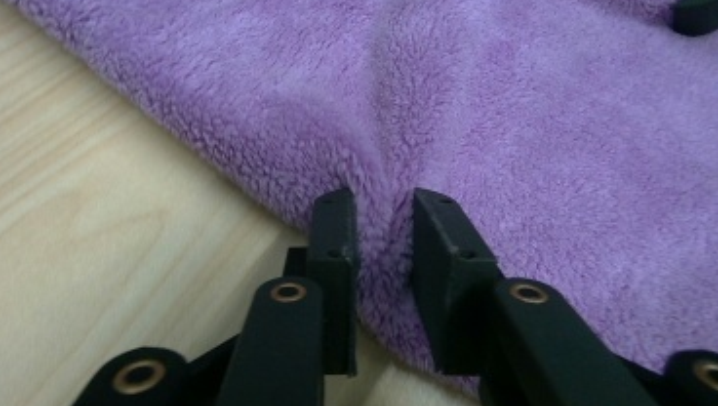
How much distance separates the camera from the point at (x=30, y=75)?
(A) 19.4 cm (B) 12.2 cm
B
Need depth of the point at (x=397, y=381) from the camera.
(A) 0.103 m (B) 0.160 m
A
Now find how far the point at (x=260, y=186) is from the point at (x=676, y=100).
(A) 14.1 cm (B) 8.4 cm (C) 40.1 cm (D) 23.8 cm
A
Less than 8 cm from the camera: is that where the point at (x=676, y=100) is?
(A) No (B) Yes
A
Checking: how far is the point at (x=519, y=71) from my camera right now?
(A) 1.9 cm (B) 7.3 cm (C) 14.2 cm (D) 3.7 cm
C
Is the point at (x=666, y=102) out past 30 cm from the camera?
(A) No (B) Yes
A
